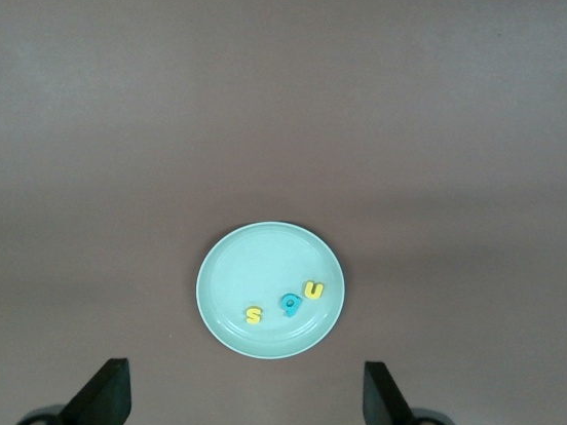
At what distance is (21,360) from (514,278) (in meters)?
0.718

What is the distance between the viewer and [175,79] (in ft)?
1.587

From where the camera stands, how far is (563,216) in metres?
0.550

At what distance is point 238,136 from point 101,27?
20.3cm

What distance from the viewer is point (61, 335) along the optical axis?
54.9cm

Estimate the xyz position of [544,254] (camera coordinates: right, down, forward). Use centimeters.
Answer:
(36.9, 5.9, 56.1)

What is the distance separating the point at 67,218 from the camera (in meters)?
0.513

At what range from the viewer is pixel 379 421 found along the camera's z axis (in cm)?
12.4

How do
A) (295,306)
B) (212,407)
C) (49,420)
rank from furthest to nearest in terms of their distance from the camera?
(212,407) → (295,306) → (49,420)

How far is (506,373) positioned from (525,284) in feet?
0.476

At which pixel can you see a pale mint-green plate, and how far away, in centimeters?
[243, 337], 55.4 centimeters

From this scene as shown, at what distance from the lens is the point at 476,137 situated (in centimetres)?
52.0

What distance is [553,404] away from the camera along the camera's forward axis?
61.7 cm

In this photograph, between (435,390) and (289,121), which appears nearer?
(289,121)

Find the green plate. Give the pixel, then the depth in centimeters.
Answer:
(243, 266), 53.9 centimeters

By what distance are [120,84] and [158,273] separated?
0.247 metres

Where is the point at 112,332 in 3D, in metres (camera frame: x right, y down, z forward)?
(-0.243, 0.170, 0.553)

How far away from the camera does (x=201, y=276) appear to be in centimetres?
52.0

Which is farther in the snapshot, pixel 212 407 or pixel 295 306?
pixel 212 407
